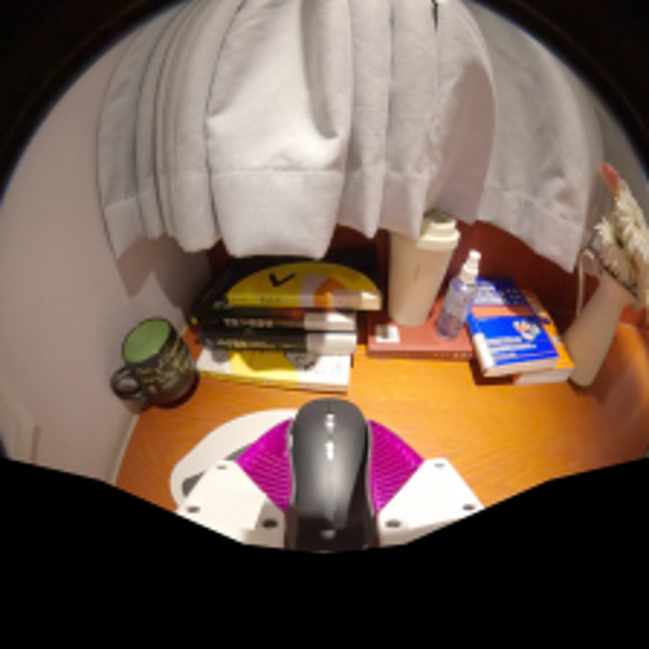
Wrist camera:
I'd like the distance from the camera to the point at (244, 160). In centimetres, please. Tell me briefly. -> 15.0 cm.
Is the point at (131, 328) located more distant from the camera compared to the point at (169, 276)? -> no
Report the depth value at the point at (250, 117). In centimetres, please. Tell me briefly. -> Close to 13.6 cm.
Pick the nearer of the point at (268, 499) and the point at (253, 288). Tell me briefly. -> Should be the point at (268, 499).
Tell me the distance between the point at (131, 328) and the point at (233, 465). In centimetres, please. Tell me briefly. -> Estimated: 30.1 cm.
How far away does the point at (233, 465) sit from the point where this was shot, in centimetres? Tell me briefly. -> Close to 9.1 cm.
